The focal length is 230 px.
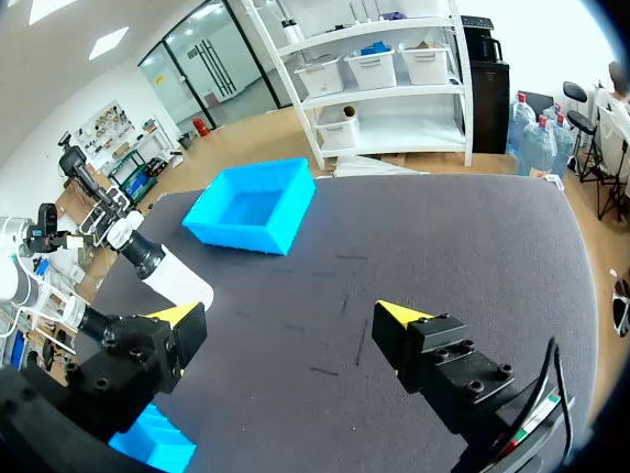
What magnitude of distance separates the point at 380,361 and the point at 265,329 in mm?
160

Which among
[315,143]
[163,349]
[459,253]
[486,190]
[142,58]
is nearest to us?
[163,349]

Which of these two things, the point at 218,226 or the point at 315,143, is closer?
the point at 218,226

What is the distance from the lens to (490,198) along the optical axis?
0.298 m

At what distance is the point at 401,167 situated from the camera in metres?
1.417

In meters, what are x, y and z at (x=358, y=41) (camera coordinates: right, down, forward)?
(0.338, -1.349, 1.176)

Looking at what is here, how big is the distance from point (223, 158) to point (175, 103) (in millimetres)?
2605

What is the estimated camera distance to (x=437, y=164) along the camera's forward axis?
1.349m

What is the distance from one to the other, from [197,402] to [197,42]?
4490 mm

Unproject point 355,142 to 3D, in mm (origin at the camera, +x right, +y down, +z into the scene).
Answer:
(289, -646, 1503)

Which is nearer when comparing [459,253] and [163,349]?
[163,349]

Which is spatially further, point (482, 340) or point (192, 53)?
point (192, 53)

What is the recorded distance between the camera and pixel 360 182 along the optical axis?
41.9 cm

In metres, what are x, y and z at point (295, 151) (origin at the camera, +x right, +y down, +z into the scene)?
(-0.190, -0.844, 2.194)

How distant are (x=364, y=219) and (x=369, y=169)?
45.58 inches

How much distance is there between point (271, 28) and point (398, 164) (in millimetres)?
2106

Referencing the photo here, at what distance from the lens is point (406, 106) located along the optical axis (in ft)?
4.860

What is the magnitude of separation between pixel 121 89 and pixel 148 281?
17.147 ft

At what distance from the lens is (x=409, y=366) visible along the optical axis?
0.074 meters

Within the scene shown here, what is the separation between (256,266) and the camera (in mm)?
381

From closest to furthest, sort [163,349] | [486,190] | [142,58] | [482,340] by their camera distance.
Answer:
[163,349], [482,340], [486,190], [142,58]

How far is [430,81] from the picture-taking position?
3.154 ft

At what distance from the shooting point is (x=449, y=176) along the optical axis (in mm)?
354
